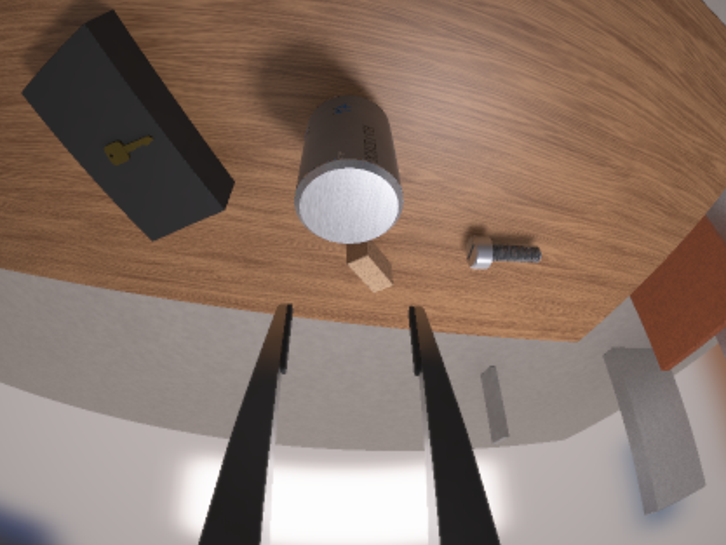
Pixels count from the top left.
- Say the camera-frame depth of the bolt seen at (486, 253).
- 40cm
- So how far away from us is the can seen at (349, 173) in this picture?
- 23cm
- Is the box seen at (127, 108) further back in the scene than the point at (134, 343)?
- no
